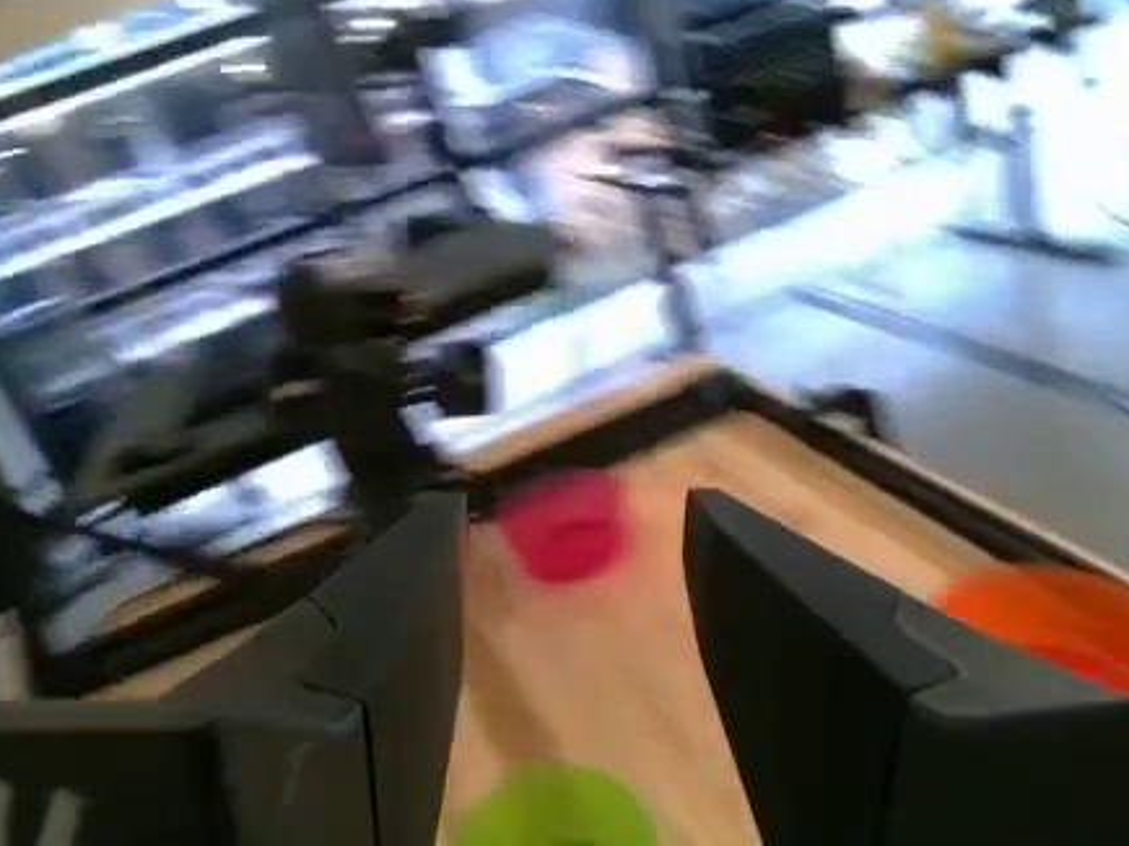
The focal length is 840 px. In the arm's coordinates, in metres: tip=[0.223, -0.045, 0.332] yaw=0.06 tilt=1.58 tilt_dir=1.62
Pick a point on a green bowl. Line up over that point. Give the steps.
Green bowl: at (561, 805)
Spot straight below the gripper: below the image
Offset right in the image ≈ -0.083 m
Offset up in the image ≈ 0.251 m
Image right, in the arm's axes = (cos(yaw), sin(yaw)) = (cos(0.06), sin(0.06)) = (0.998, 0.060)
Image up, in the arm's axes = (-sin(yaw), cos(yaw)) = (-0.060, 0.998)
Move = offset right × image right + offset up × image up = -0.083 × (0.998, 0.060) + 0.251 × (-0.060, 0.998) = (-0.098, 0.246) m
Goal = tip + move = (0.223, -0.045) + (-0.098, 0.246) = (0.125, 0.201) m
Distance to move = √((-0.098)² + 0.246²) = 0.265 m
Lined up to begin with (within 0.02 m)? 0.265 ≥ 0.02, so no
